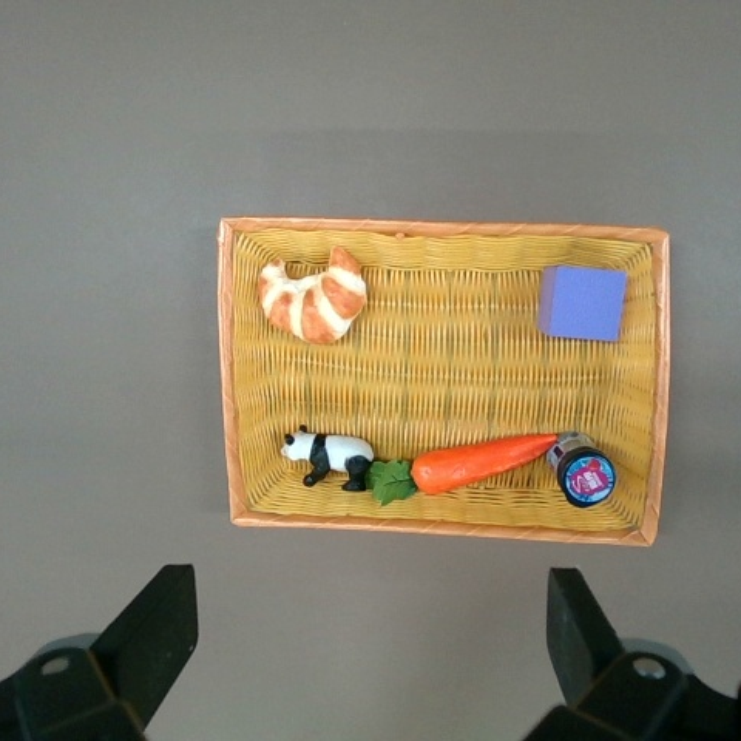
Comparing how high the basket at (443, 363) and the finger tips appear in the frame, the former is higher.
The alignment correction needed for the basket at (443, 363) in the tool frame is 4.3 cm to the right and 3.8 cm up.
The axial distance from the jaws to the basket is 43.3 cm.
